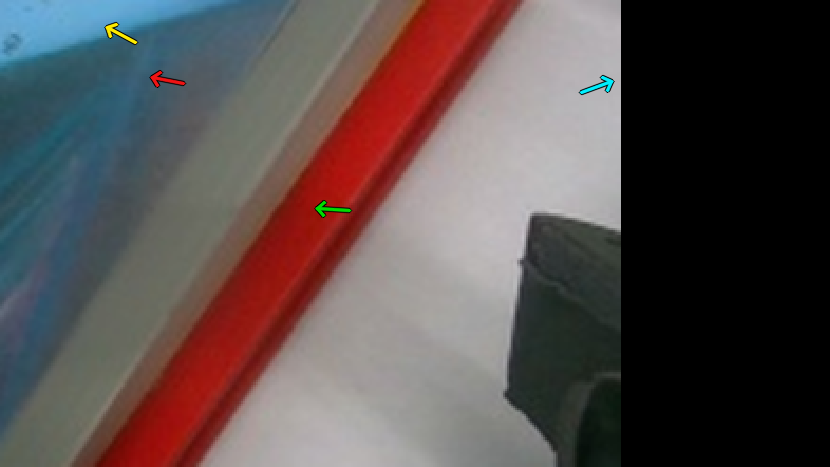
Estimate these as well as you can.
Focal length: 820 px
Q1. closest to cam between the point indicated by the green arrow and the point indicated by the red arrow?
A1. The point indicated by the red arrow sits closer.

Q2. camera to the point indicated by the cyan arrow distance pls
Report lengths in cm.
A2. Close to 15.7 cm.

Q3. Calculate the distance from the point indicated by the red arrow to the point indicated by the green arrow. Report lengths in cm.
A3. My estimate is 4.0 cm.

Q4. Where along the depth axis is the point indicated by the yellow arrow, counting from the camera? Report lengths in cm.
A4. I'd estimate 13.8 cm.

